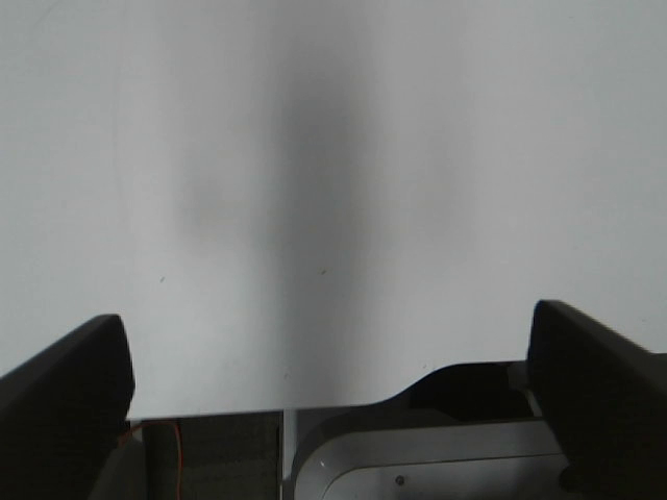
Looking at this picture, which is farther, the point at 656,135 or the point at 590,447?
the point at 656,135

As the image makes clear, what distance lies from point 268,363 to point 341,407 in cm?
6.2

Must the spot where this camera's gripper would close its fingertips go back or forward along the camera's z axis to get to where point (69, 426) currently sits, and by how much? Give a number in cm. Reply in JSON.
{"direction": "back", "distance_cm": 2.5}

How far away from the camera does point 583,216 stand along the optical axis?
1.015ft

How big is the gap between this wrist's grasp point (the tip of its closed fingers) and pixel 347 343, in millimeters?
183

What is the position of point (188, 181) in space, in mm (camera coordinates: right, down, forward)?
(-77, -25, 278)

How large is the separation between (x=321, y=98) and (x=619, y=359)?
0.221 meters

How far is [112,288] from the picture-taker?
0.279 meters

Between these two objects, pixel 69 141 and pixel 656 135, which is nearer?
pixel 69 141

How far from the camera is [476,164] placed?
297mm

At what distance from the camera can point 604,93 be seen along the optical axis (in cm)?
30.3

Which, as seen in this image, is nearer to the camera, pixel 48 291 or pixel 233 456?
pixel 48 291

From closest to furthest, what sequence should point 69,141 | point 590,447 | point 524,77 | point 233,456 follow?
point 590,447 < point 69,141 < point 524,77 < point 233,456

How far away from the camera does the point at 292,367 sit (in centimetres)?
29.7

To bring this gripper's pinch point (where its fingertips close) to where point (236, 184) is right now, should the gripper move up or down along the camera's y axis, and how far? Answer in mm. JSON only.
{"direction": "up", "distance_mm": 55}

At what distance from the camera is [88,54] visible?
26.5 cm

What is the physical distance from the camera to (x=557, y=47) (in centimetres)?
29.6

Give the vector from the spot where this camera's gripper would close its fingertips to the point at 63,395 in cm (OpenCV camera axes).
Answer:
(-4.8, -0.1, -2.7)

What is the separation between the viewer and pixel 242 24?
0.273m

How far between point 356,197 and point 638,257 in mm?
178

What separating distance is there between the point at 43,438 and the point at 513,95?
281mm

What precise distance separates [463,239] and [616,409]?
215 mm

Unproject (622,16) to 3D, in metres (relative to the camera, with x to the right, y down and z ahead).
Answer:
(0.168, -0.122, 0.299)

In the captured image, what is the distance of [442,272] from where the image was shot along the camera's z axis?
0.303 metres

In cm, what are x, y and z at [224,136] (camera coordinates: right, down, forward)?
(-5.8, -4.9, 27.8)

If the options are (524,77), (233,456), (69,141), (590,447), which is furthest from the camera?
(233,456)

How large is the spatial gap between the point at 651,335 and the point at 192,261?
0.932ft
